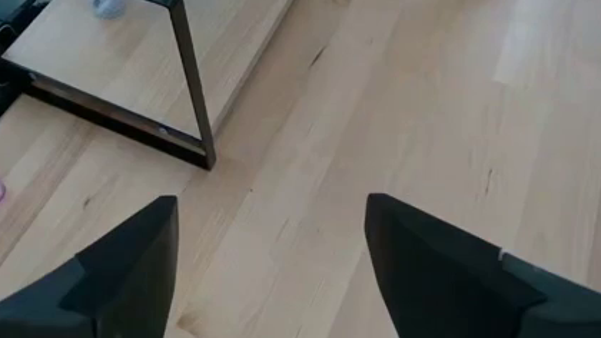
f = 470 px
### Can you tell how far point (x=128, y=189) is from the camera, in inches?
14.0 inches

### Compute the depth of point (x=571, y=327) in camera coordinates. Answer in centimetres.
5.9 centimetres

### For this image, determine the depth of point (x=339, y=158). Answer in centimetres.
37.7 centimetres

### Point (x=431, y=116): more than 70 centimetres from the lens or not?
no

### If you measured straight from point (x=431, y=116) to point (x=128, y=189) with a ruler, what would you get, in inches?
10.1 inches

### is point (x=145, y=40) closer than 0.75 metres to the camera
yes

